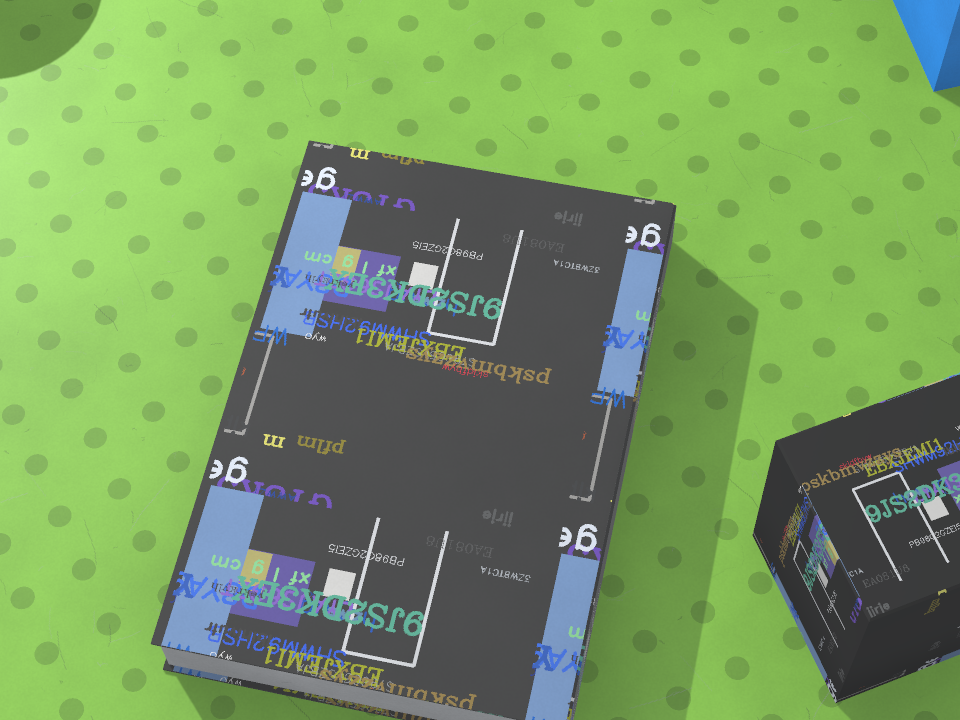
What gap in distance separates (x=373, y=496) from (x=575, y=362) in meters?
0.083

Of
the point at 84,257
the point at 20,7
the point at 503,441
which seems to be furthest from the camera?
the point at 20,7

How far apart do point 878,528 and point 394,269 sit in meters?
0.197

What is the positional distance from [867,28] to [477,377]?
0.223m

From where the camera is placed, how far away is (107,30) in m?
0.779

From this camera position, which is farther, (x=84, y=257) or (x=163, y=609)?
(x=84, y=257)

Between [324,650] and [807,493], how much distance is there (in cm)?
15.8

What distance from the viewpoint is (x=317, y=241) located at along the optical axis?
0.702 metres

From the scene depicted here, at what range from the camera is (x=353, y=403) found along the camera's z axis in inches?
26.44

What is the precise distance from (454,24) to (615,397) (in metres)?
0.186

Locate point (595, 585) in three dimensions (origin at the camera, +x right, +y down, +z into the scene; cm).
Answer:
(3.7, 7.2, 64.0)

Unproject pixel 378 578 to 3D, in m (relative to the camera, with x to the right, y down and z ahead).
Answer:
(-0.032, 0.070, 0.641)

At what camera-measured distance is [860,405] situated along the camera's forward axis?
695mm

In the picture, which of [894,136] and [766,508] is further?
[894,136]

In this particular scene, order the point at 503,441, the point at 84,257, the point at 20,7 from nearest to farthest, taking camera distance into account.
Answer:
1. the point at 503,441
2. the point at 84,257
3. the point at 20,7

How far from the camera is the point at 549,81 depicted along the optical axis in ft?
2.504

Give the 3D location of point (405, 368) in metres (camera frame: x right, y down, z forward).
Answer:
(-0.025, 0.003, 0.678)

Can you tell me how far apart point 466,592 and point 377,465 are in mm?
54

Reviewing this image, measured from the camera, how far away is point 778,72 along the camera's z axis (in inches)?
30.04

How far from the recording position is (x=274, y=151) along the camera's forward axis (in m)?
0.751

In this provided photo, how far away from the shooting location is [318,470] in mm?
660

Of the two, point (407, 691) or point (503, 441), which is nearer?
point (407, 691)

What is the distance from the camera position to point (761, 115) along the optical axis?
0.754m
